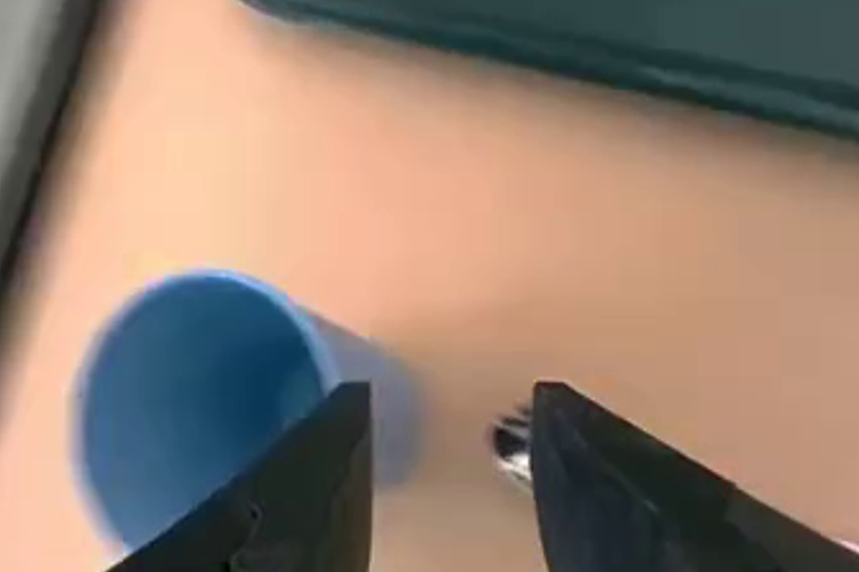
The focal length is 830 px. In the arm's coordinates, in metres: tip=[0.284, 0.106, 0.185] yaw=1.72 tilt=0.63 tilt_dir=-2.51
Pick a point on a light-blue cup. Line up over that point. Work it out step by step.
Light-blue cup: pixel (191, 406)
Spot straight below the gripper: (589, 433)
Error right in the picture ≈ -0.124 m
Error up in the picture ≈ 0.009 m
Picture right, in the arm's axes = (cos(yaw), sin(yaw)) = (cos(1.72), sin(1.72)) = (-0.149, 0.989)
Picture up, in the arm's axes = (-sin(yaw), cos(yaw)) = (-0.989, -0.149)
Move = error right × picture right + error up × picture up = -0.124 × (-0.149, 0.989) + 0.009 × (-0.989, -0.149) = (0.010, -0.124) m
New position = tip + move = (0.284, 0.106) + (0.010, -0.124) = (0.294, -0.018) m
Distance to move = √(0.010² + (-0.124)²) = 0.124 m
Lined up to begin with (within 0.02 m)? 0.124 ≥ 0.02, so no
